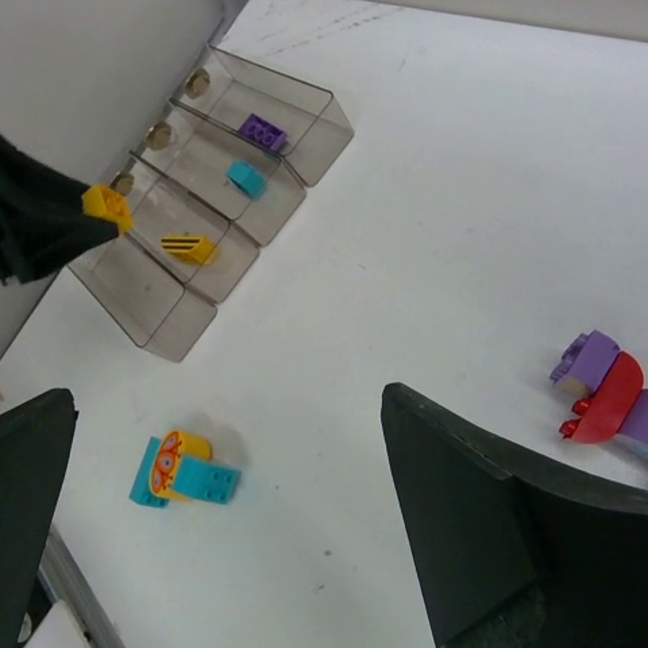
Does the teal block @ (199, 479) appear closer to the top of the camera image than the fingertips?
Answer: no
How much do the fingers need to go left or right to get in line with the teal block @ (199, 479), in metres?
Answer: 0.034 metres left
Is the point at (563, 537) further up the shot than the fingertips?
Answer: no
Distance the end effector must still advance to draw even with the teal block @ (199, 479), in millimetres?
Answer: around 112 millimetres
